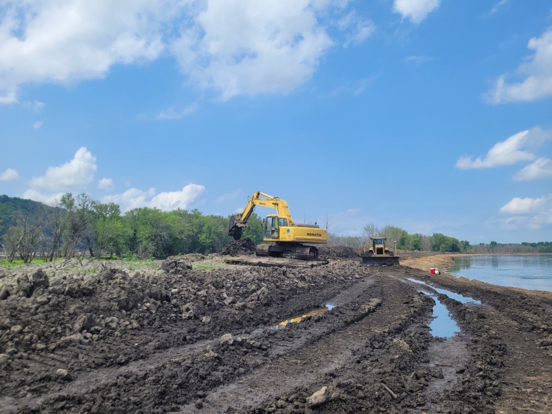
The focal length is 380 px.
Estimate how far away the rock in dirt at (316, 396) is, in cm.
468.8
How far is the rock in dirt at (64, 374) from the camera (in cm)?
551.2
